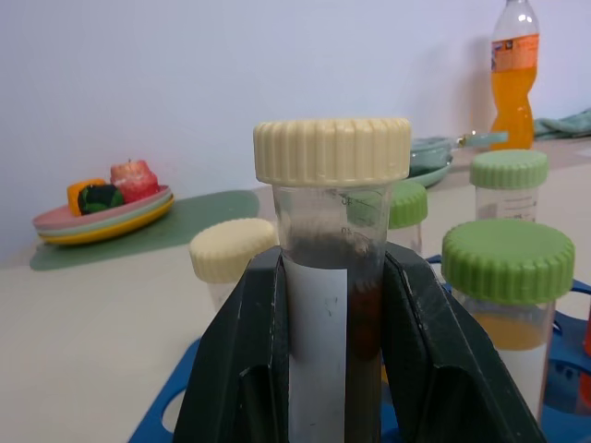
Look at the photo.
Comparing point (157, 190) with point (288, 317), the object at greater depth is point (157, 190).
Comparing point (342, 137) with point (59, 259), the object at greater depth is point (59, 259).
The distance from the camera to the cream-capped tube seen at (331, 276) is 7.5 cm.
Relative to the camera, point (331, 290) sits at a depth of 7.5 cm.
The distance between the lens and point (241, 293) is 7.1 cm.
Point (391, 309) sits 7.6 cm from the camera.
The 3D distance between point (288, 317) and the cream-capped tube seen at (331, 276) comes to 1.6 cm.
